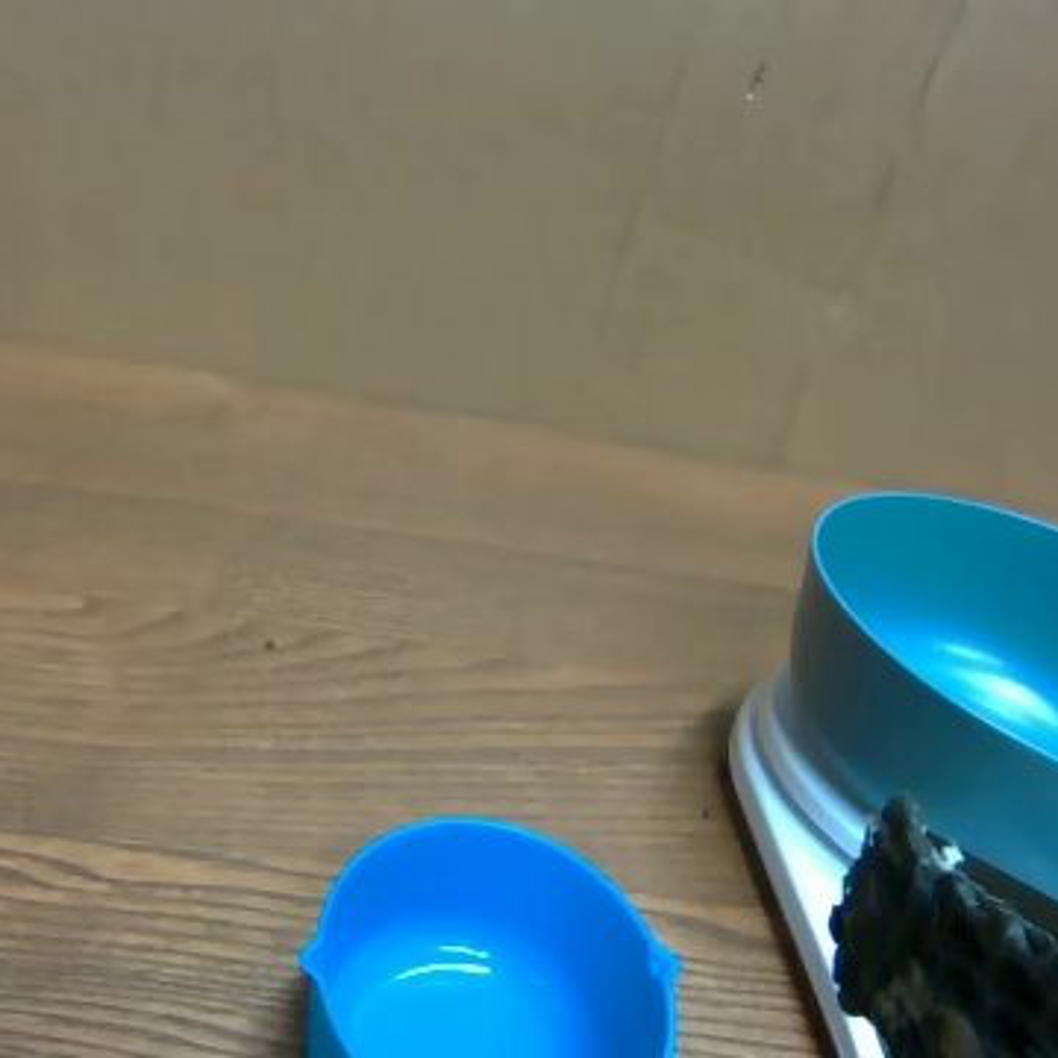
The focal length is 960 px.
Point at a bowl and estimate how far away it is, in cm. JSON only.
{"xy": [486, 953], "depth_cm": 26.7}
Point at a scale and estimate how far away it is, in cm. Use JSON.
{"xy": [806, 821], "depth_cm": 31.9}
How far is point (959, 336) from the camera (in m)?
0.610
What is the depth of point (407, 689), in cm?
37.5
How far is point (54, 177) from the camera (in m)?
0.540
